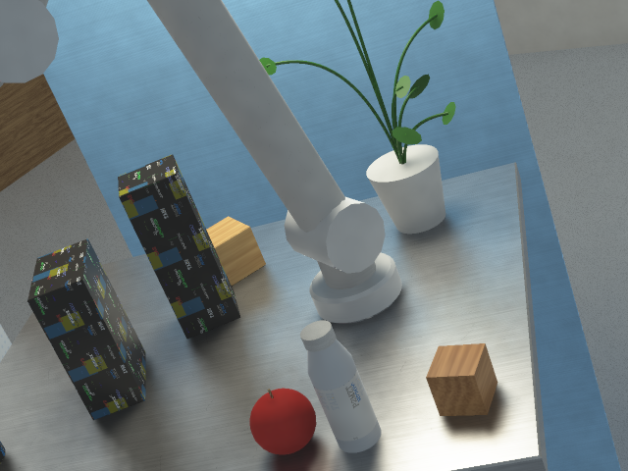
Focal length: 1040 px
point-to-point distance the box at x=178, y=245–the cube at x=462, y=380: 0.420 m
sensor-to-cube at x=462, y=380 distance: 0.953 m
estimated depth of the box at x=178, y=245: 1.225 m
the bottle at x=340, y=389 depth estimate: 0.948 m
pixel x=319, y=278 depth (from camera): 1.224 m
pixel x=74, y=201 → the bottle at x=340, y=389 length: 3.596 m
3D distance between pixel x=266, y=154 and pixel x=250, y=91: 0.073 m
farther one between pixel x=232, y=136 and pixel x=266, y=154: pixel x=232, y=136
